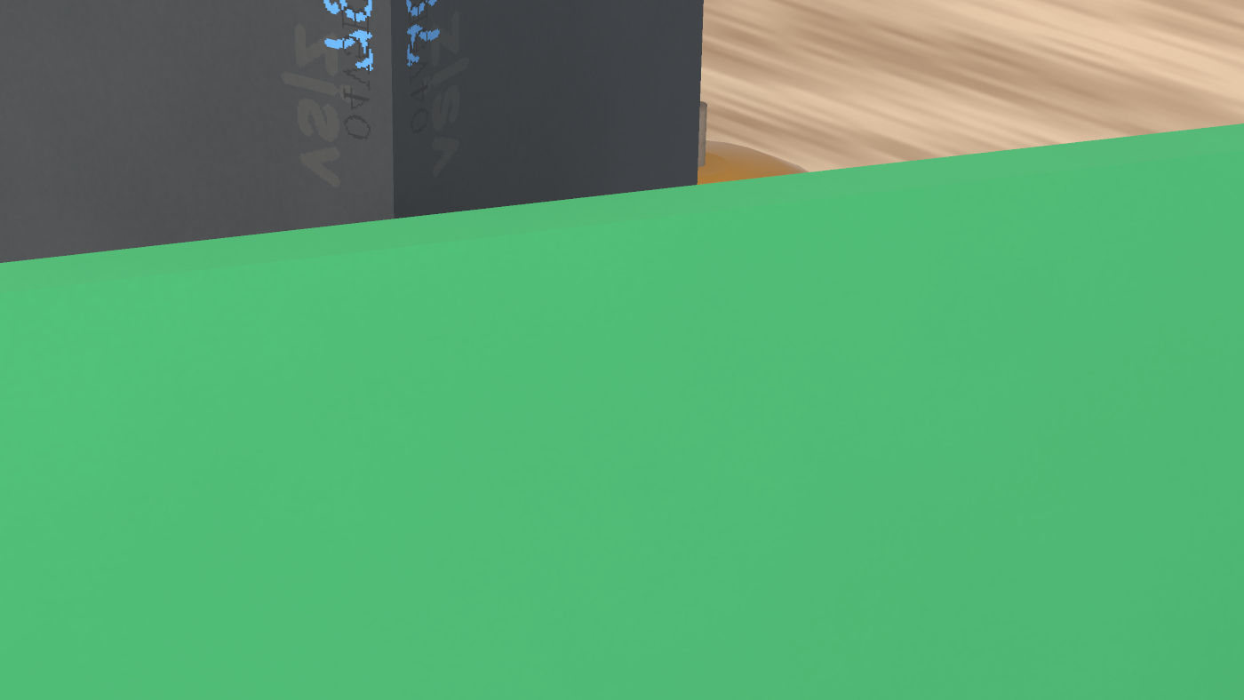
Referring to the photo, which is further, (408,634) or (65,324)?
(408,634)

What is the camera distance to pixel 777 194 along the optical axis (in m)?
0.326

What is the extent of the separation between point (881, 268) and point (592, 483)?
4.0cm

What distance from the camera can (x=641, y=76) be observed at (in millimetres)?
369

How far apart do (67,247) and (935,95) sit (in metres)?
0.555

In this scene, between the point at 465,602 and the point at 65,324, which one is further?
the point at 465,602

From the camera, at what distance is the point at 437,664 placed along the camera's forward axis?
33.7cm

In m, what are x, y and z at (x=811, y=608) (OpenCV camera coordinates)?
(0.022, 0.030, 0.350)

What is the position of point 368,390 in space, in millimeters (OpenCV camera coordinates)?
(-27, 4, 319)

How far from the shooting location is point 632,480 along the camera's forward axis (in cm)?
33.4

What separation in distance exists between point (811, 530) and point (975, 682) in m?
0.033

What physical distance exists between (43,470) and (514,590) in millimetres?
56

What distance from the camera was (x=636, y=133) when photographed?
37.2 centimetres

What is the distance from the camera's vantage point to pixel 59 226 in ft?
1.158

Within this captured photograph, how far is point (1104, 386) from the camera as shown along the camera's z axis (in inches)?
13.73

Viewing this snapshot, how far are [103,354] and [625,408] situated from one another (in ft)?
0.190

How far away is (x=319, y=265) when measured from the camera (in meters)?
0.310

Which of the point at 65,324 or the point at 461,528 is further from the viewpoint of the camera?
the point at 461,528

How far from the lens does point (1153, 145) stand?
1.118 ft

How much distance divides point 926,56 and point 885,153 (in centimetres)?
3.7

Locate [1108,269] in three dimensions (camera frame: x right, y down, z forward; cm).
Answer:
(5.5, -0.9, 34.2)
